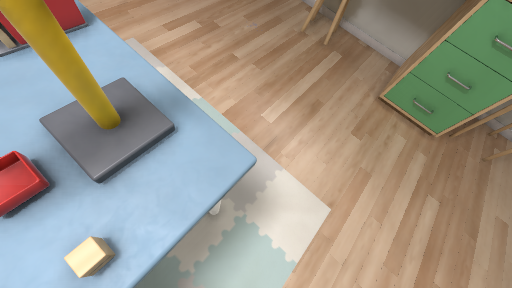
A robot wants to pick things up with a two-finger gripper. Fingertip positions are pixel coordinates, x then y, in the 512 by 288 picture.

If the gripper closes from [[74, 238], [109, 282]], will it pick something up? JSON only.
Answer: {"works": true}

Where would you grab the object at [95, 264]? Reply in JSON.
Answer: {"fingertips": [[75, 239], [112, 276]]}

